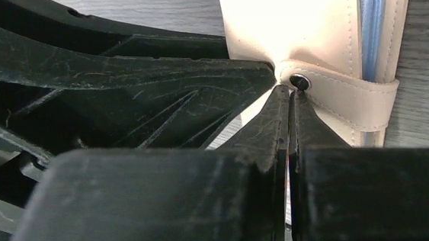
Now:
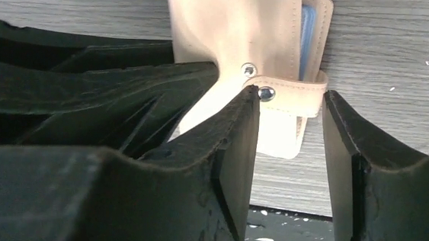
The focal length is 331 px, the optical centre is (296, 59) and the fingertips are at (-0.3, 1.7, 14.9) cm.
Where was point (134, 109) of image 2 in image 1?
[167, 103]
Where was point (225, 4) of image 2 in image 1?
out of view
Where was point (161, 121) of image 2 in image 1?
[206, 122]
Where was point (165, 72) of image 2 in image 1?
[200, 65]
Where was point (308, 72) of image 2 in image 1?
[379, 78]
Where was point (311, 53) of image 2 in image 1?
[381, 53]
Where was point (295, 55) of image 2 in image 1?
[353, 47]
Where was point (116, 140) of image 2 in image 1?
[147, 130]
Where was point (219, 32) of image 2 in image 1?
[267, 24]
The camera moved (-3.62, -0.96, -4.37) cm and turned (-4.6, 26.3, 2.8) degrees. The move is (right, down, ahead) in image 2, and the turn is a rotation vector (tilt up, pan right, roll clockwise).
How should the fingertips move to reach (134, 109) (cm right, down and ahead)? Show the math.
Same point in image 1: (167, 103)
Lens distortion: small
Without the rotation = (167, 103) rotated by (4.6, -26.3, -2.8) degrees = (-60, 100)
Shift in x = -60 - 134 = -194 px
Pixels from centre = -60 - 296 = -356 px
Depth = (focal length * move right - pixels from centre * move ahead) / shift = (331 * (-3.62) - (-356) * (-4.37)) / (-194) = (-1198.22 - 1555.72) / (-194) = -2753.94 / (-194) = 14.2 cm
Right of the camera = (x - centre x) * depth / focal length = (134 - 296) * 14.2 / 331 = -6.9 cm
Down from the camera = (y - centre y) * depth / focal length = (109 - 59) * 14.2 / 331 = 2.1 cm
From the fingertips = (right, down, depth) - fingertips = (-6.9, 2.1, 14.2) - (-0.3, 1.7, 14.9) = (-6.6, 0.4, -0.7) cm
Is that point where the fingertips would close? no
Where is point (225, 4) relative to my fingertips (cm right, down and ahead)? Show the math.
Same point in image 1: out of view, so can't triangulate
Depth ~ 15.8 cm
Right of the camera = (x - centre x) * depth / focal length = (225 - 296) * 15.8 / 331 = -3.4 cm
Down from the camera = (y - centre y) * depth / focal length = (4 - 59) * 15.8 / 331 = -2.6 cm
From the fingertips = (right, down, depth) - fingertips = (-3.4, -2.6, 15.8) - (-0.3, 1.7, 14.9) = (-3.1, -4.3, 0.9) cm
Is that point where the fingertips would close? no
